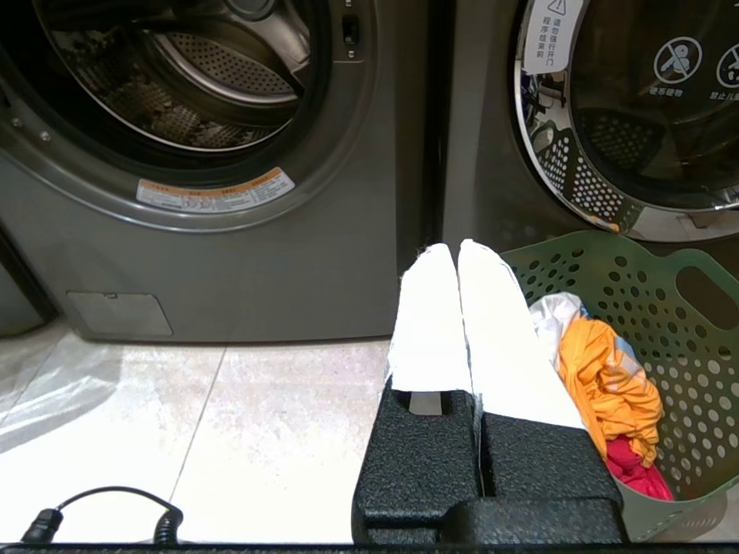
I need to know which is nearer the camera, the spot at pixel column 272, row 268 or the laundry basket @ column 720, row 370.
the laundry basket @ column 720, row 370
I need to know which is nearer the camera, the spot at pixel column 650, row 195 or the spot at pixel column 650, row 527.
the spot at pixel column 650, row 527
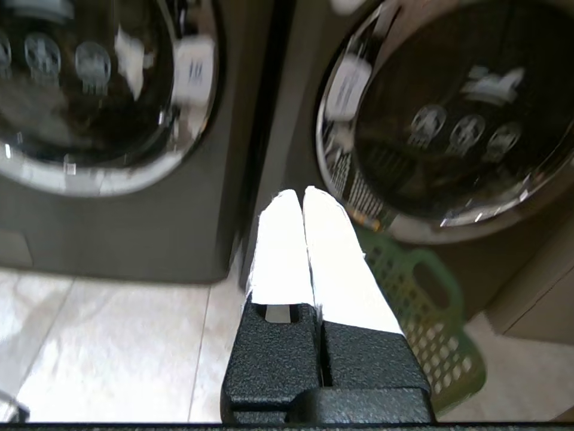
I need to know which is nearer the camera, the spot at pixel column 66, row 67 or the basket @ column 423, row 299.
the spot at pixel column 66, row 67
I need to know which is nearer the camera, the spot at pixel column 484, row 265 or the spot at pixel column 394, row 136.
the spot at pixel column 394, row 136
